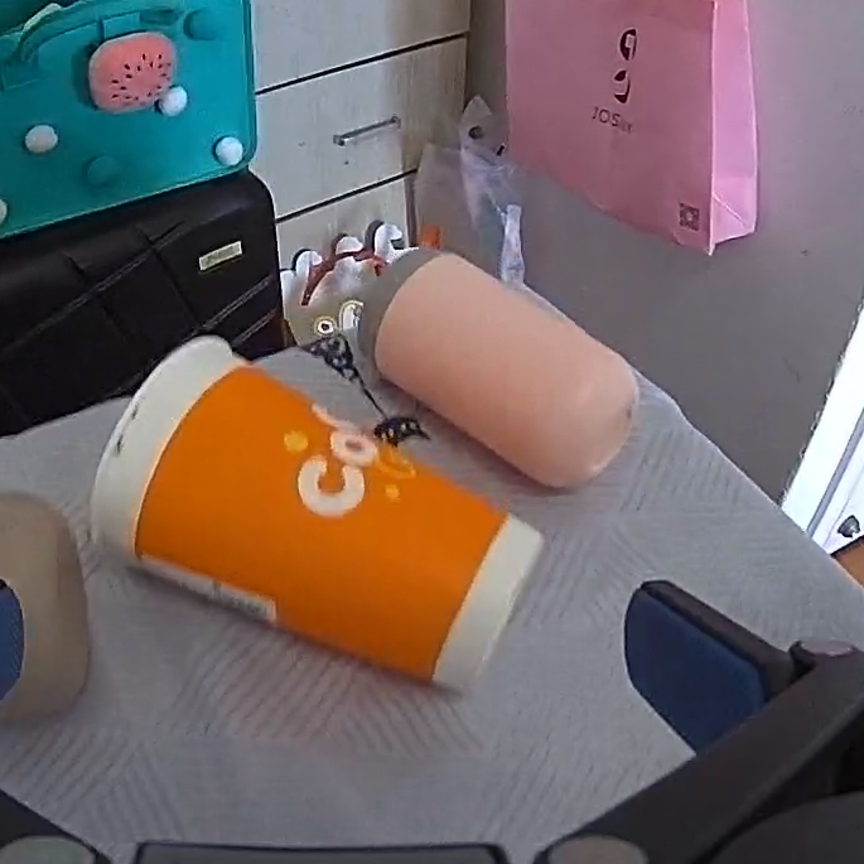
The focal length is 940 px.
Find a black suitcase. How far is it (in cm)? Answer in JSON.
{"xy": [101, 309], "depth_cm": 86.1}
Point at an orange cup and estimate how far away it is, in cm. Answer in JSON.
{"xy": [315, 537], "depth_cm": 28.6}
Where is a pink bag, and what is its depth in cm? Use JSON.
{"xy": [630, 93], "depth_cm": 89.0}
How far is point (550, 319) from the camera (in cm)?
37.0
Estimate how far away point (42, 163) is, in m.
0.778
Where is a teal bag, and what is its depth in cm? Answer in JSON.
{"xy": [87, 83], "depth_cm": 74.7}
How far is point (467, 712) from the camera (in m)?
0.300
